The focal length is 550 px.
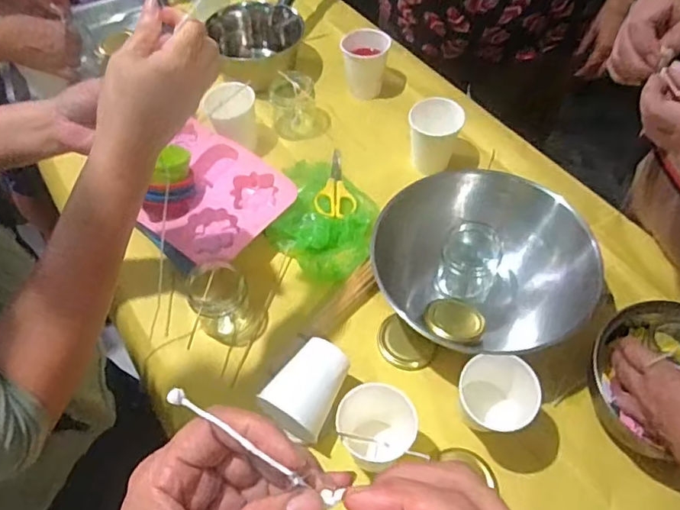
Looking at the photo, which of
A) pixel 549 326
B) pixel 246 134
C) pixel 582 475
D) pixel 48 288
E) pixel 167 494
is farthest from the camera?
pixel 246 134

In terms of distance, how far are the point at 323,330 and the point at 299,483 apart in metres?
0.411

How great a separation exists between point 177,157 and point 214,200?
69mm

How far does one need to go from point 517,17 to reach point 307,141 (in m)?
0.371

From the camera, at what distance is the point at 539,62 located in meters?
0.934

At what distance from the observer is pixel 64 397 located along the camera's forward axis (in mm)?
361

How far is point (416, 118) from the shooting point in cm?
71.9

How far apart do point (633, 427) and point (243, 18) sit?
29.41 inches

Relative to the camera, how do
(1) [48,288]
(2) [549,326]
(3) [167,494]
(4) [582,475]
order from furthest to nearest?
(2) [549,326] → (4) [582,475] → (1) [48,288] → (3) [167,494]

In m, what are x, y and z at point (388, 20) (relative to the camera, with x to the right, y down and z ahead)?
(0.083, -0.408, 0.957)

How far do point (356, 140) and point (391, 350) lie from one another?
0.337 m

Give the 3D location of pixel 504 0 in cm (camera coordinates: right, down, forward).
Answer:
(24.0, -37.2, 80.8)

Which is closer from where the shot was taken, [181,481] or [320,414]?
[181,481]

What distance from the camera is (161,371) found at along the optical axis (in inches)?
25.12

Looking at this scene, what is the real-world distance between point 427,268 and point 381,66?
339 millimetres

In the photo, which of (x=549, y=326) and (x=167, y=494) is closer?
(x=167, y=494)

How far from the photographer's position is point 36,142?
49.3 cm

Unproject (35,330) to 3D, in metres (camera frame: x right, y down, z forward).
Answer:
(-0.198, 0.049, 0.347)

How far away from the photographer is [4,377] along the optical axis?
0.330 m

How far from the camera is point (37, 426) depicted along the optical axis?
34.6 centimetres

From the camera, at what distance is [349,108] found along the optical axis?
2.761 feet

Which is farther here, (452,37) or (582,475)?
(452,37)

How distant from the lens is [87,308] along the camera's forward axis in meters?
0.377
